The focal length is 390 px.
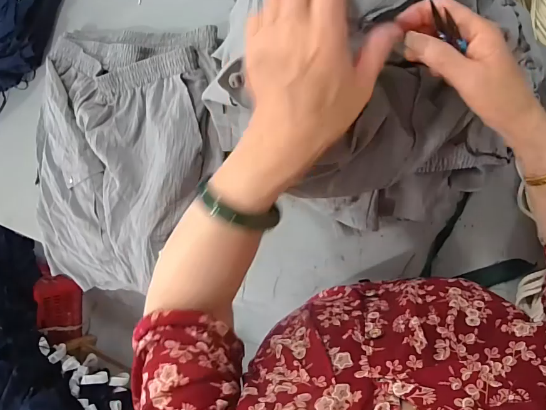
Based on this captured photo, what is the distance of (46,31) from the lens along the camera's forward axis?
76.3 centimetres

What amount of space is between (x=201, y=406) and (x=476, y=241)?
0.398 metres

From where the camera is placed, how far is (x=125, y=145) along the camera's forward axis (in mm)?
623

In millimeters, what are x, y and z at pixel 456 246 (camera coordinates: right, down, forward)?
(242, 62, 470)

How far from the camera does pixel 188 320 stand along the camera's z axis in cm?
29.3

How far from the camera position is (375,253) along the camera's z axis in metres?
0.514

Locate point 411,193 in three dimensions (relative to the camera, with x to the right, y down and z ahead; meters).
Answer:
(0.167, -0.011, 0.445)

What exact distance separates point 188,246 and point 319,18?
193mm

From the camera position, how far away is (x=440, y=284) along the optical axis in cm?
35.3

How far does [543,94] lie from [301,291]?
1.423 feet

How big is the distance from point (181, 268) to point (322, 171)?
0.161 meters

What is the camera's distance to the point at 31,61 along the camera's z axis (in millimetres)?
761

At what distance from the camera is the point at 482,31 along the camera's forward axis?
223 millimetres

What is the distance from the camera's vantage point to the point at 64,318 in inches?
61.61

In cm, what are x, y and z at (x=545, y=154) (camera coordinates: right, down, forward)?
(21.3, -3.2, 24.4)

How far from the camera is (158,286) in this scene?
31.8 centimetres
